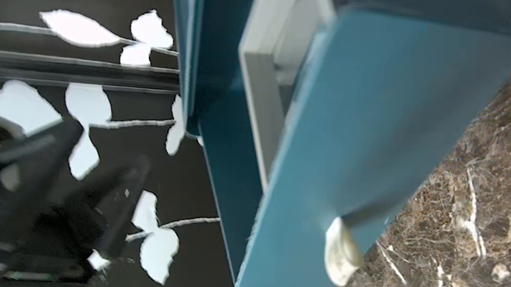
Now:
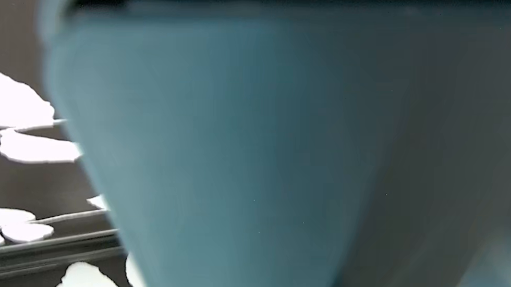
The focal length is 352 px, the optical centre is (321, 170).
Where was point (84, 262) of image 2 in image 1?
[22, 82]
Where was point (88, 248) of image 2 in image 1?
[25, 68]
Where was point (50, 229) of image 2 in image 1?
out of view
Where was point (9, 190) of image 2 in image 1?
out of view
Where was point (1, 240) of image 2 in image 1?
out of view
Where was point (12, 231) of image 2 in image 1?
out of view
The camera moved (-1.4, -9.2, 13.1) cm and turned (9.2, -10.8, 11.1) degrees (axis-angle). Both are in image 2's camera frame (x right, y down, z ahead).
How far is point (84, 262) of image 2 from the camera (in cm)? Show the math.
Match in image 1: (22, 82)
Lens distortion: small, but non-square pixels can throw off triangulation
Depth ≈ 59.9 cm
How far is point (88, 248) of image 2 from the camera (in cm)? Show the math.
Match in image 1: (25, 68)
Lens distortion: small, but non-square pixels can throw off triangulation
Depth ≈ 59.7 cm
